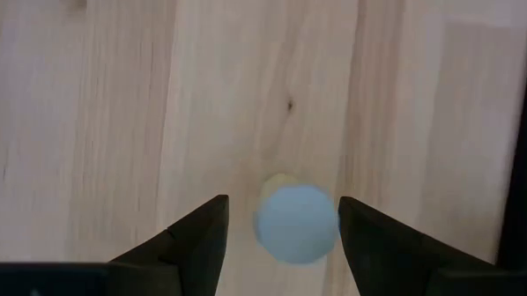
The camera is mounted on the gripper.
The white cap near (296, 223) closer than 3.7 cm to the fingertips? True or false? true
